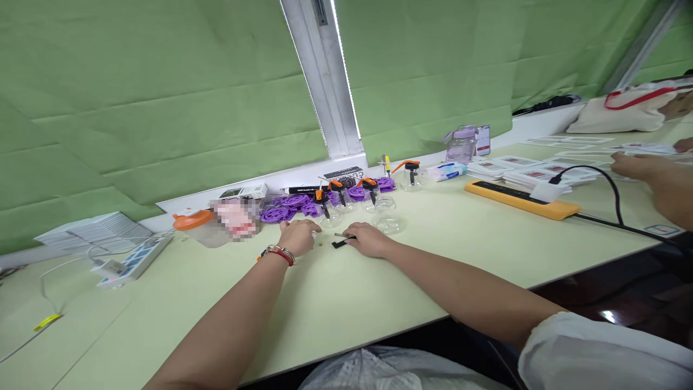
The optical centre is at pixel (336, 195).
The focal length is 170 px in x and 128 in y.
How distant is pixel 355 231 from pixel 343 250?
7.6 centimetres

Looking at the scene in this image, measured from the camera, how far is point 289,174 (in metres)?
0.677

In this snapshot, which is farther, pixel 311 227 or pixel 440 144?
pixel 440 144

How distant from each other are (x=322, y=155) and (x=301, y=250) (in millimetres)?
505

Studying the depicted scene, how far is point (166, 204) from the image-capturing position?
2.124 ft

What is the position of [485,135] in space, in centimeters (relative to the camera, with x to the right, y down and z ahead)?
(61.4, -32.6, 71.4)

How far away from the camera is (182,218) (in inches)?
17.96

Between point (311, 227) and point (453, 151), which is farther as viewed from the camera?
point (453, 151)

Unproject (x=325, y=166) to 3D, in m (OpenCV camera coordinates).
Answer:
(-0.044, -0.151, 0.703)

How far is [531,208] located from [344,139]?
2.048ft

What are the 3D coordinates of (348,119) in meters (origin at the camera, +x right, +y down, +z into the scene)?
(0.044, -0.385, 0.667)

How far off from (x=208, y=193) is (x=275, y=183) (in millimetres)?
234

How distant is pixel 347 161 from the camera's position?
0.715m

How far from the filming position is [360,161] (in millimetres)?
719

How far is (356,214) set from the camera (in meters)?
0.531

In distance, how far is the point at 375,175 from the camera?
2.398 ft

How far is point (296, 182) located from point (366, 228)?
0.419 metres

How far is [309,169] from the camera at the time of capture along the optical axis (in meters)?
0.696

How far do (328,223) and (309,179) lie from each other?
26.1 centimetres

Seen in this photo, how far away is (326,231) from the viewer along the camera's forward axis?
0.478 meters
